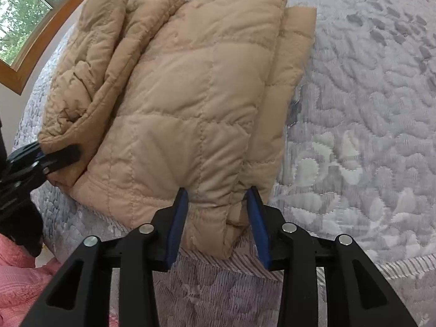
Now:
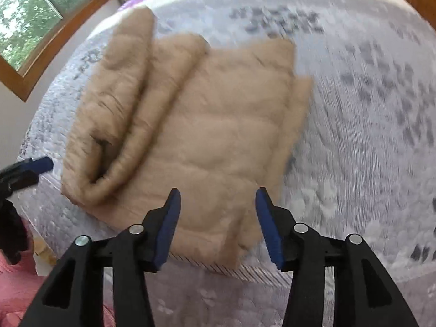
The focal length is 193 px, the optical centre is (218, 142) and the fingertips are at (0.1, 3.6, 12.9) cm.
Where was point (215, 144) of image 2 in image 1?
[185, 82]
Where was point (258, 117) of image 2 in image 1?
[242, 40]
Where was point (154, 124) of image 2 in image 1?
[120, 76]
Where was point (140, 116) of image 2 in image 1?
[107, 71]
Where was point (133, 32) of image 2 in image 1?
out of view
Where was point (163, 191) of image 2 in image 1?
[125, 153]
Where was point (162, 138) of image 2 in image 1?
[129, 91]
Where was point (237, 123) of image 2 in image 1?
[213, 53]
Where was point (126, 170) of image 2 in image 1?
[88, 133]
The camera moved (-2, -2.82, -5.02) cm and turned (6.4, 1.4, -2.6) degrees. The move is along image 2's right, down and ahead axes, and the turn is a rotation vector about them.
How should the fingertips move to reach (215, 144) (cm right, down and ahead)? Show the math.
In image 1: (185, 82)
Lens distortion: small
Corrected for the turn = (185, 82) rotated by (-6.4, -1.4, 2.6) degrees = (183, 103)
Parallax in y = 103 - 144 = -41 px
Pixels from centre = 103 - 142 = -39 px
Depth = (focal length × move down - pixels from centre × move ahead) / parallax = (193 × (-2.82) - (-39) × (-5.02)) / (-41) = (-544.26 - 195.78) / (-41) = -740.04 / (-41) = 18.0 cm
Right of the camera = (x - centre x) × depth / focal length = (215 - 218) × 18.0 / 193 = -0.3 cm
Down from the camera = (y - centre y) × depth / focal length = (144 - 142) × 18.0 / 193 = 0.2 cm
From the fingertips = (right, down, depth) - fingertips = (-0.3, 0.2, 18.0) - (0.1, 3.6, 12.9) = (-0.4, -3.4, 5.1) cm
Would closing now pinch that exact spot? no
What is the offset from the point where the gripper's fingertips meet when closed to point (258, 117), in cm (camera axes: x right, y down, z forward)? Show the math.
In image 1: (242, 40)
Lens distortion: too large to triangulate
Depth by eye ≈ 17.2 cm
Right of the camera ≈ 3.7 cm
Down from the camera ≈ -2.3 cm
From the fingertips = (right, down, depth) - fingertips = (3.7, -2.3, 17.2) - (0.1, 3.6, 12.9) = (3.6, -5.9, 4.3) cm
Would closing now pinch that exact spot? no
